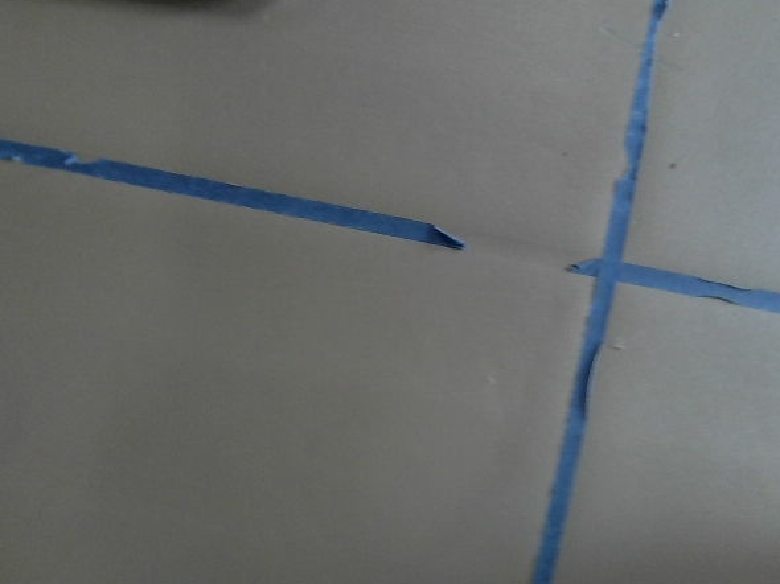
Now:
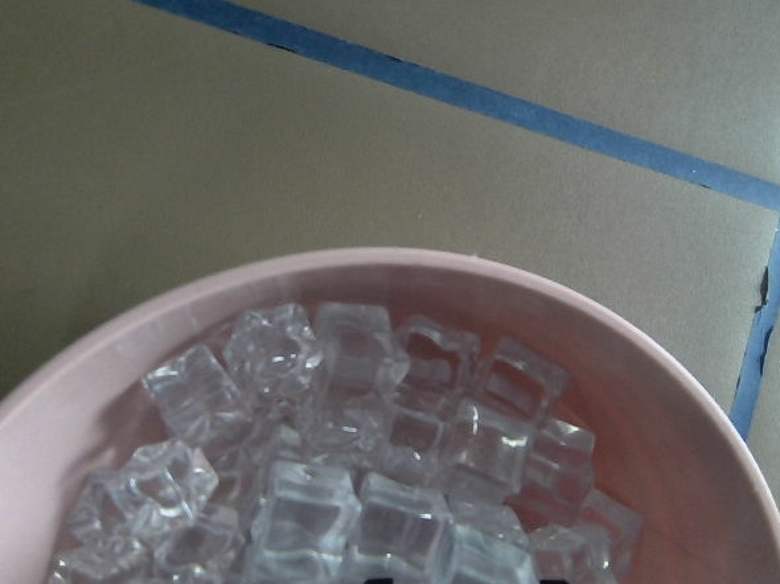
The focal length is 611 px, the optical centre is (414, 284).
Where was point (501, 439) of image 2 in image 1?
out of view
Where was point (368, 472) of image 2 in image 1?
out of view
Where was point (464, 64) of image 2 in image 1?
out of view
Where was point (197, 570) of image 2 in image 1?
out of view
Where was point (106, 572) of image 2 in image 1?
out of view
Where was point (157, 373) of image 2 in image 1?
out of view
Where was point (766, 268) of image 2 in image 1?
out of view
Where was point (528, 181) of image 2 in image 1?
out of view
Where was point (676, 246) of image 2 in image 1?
out of view
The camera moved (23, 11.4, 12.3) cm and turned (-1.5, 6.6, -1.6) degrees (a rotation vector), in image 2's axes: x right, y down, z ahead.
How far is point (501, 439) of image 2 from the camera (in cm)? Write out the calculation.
Match in image 1: out of view, so can't triangulate
Estimated depth ≈ 17.3 cm
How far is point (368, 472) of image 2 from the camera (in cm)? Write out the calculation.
Match in image 1: out of view, so can't triangulate
Estimated depth ≈ 16.9 cm
